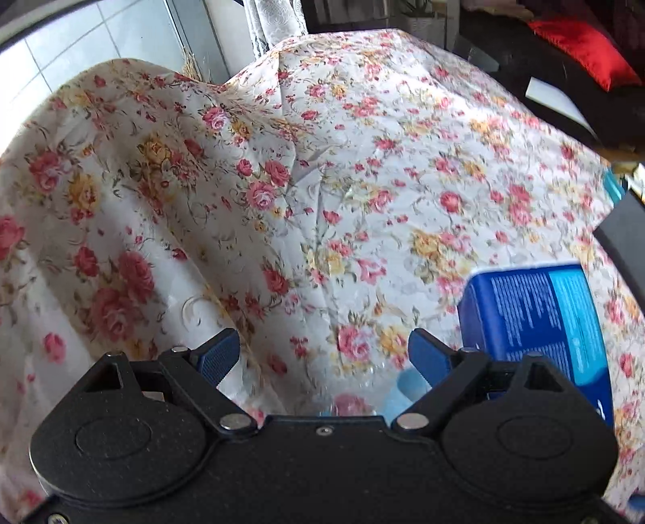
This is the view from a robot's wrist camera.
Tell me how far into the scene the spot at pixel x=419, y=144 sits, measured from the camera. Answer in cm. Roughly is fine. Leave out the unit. 31
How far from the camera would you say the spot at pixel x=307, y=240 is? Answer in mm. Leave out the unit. 250
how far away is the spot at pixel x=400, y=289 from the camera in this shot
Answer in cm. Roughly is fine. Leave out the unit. 23
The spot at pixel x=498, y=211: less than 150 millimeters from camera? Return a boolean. false
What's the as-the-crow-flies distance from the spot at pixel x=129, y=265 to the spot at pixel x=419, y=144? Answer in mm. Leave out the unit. 299
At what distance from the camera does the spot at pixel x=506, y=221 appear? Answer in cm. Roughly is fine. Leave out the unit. 24
